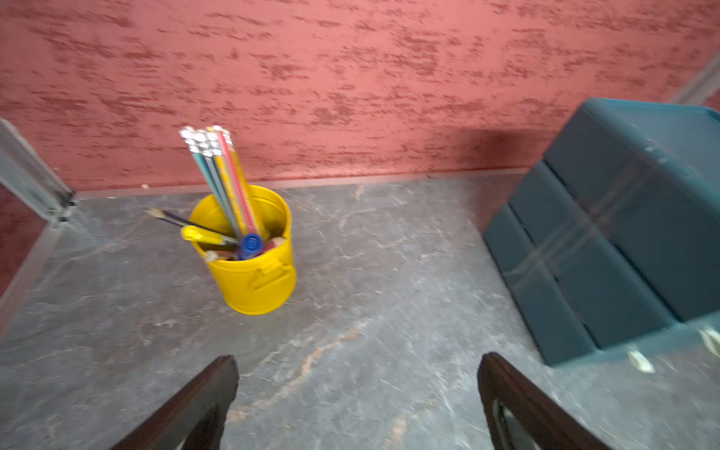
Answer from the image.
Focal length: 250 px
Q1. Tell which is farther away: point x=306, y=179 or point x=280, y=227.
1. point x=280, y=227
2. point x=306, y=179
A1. 2

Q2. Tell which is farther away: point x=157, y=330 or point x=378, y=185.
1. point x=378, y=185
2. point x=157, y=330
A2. 1

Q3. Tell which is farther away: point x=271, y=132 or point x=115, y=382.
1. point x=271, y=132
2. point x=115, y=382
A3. 1

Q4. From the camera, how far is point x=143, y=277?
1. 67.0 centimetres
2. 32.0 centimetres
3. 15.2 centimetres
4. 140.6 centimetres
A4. 2

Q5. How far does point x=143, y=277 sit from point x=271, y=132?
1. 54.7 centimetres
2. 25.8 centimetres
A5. 2

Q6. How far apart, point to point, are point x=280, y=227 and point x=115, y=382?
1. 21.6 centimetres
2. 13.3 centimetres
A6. 1

